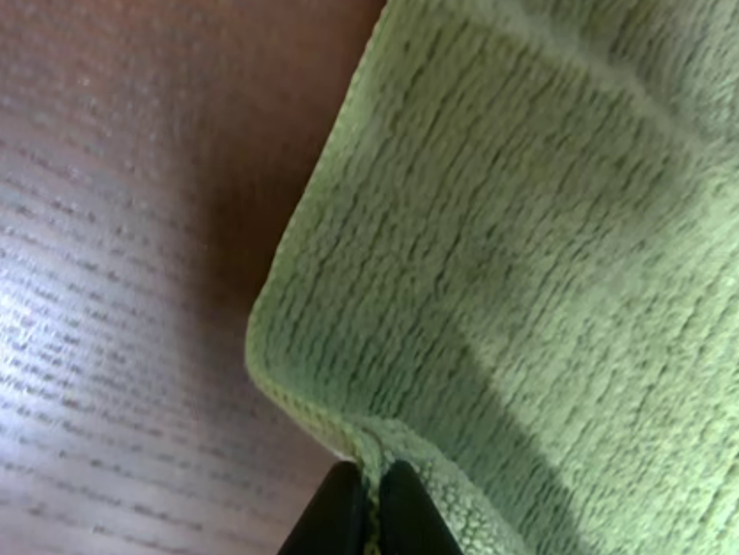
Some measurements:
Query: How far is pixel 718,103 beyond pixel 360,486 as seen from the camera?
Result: Approximately 38 millimetres.
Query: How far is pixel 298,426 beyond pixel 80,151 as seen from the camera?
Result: Approximately 24 millimetres.
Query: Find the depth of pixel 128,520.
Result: Estimated at 120 millimetres.
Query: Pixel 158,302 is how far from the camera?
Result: Close to 110 millimetres.
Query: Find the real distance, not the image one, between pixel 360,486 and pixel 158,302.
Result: approx 54 millimetres
